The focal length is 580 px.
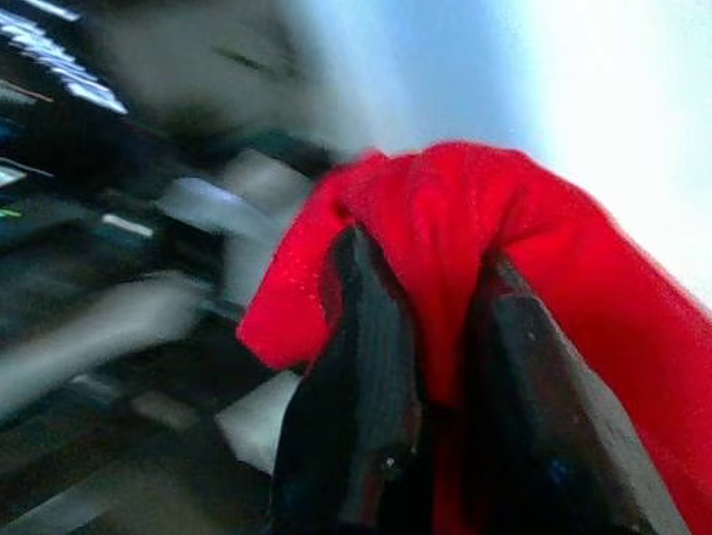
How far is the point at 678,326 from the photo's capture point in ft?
0.337

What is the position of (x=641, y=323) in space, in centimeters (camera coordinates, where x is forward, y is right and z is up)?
(10.0, 5.0, -1.0)

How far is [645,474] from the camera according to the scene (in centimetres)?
6.0

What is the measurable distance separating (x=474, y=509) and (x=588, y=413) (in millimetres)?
21

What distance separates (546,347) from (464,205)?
0.075 feet

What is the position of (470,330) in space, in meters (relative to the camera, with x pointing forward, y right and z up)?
(0.071, 0.014, -0.008)

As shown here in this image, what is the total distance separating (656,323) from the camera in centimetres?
10.1

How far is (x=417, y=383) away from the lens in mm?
65

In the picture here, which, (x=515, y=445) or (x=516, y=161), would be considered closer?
(x=515, y=445)

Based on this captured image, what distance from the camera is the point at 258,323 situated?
0.390ft

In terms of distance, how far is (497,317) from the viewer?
67 millimetres

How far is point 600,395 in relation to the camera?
0.212 ft

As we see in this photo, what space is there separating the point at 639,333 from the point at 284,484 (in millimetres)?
69

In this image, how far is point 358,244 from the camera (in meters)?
0.079

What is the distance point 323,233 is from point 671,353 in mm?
65

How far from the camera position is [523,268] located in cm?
9.1

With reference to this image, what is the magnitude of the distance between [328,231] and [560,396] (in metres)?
0.052

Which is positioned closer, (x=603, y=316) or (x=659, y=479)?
(x=659, y=479)

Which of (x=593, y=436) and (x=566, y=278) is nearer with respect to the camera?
(x=593, y=436)

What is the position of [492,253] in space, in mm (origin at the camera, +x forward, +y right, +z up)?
(79, 19, 2)
